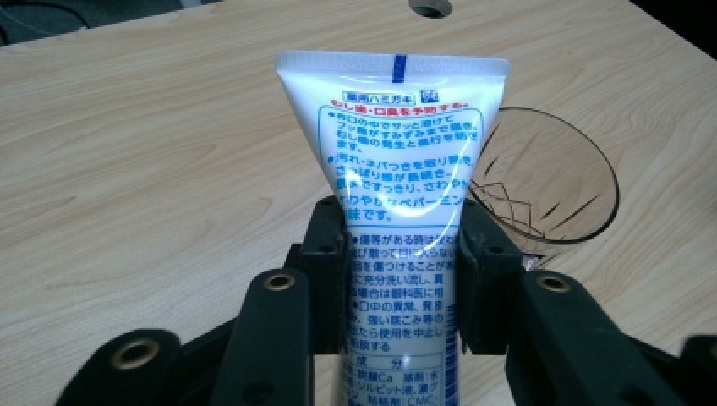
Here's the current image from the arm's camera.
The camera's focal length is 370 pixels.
the toothpaste tube near (398, 185) camera range ... 8.6 centimeters.
pixel (670, 188) camera distance ... 30.4 centimeters.
more distant: pixel (29, 212) or pixel (413, 378) ... Pixel (29, 212).
camera-to-pixel (521, 60) distance ... 37.0 centimeters.
pixel (516, 166) depth (from camera) ... 21.7 centimeters.
nearer to lens (pixel (122, 232) / pixel (376, 38)) ... Pixel (122, 232).
spatial distance pixel (413, 378) to the toothpaste tube near (398, 185) ... 4.5 centimeters.
